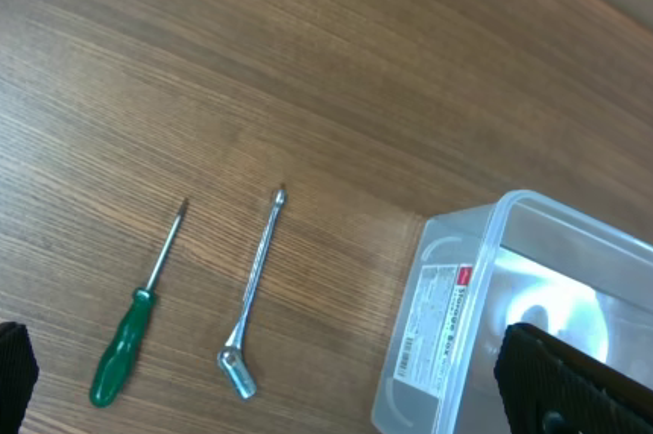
Prompt: To make the screwdriver at [114, 367]'s bounding box enclose the white label at [436, 307] as well, do you extend it on the left or right side?
Response: Right

Prompt: If the image were mirrored left to right before planning, on which side, left or right, would the white label at [436, 307] appear?
Response: Left

Prompt: In the camera image, does the screwdriver at [114, 367] fail to be on the gripper's left?
Response: No

Prompt: A crop window starts centred on the image; to bring it closer to the container at [520, 261], should it slide left or right?
Response: Right

